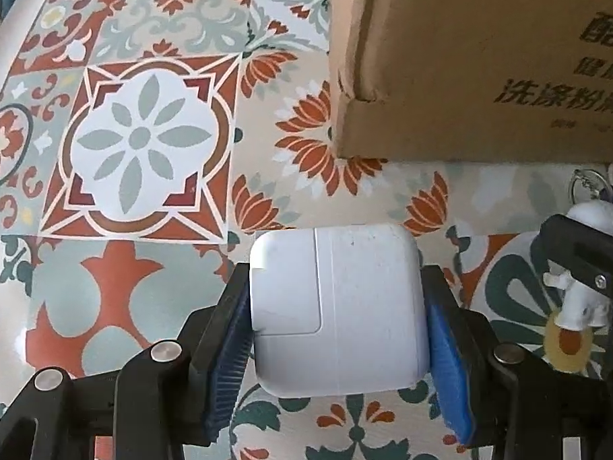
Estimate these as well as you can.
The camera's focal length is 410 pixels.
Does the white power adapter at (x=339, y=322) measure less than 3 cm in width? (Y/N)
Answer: N
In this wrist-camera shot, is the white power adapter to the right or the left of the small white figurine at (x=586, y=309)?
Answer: left
